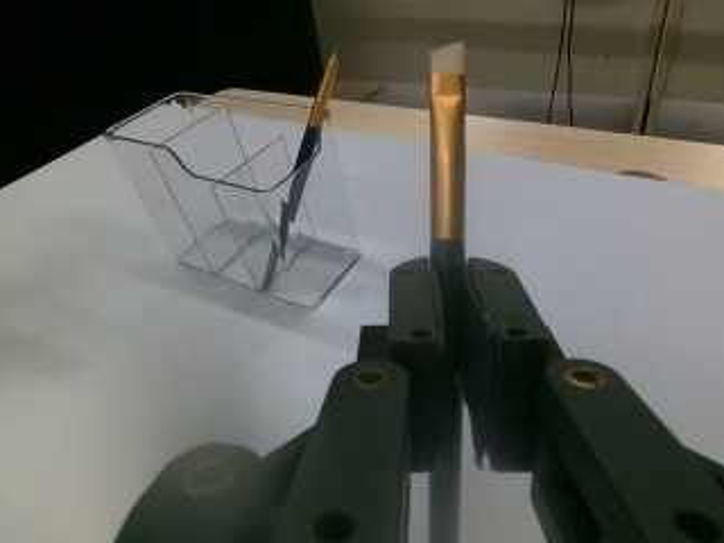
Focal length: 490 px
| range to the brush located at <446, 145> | 8.7 cm |
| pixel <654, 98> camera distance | 129.6 cm |
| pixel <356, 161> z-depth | 42.4 cm |
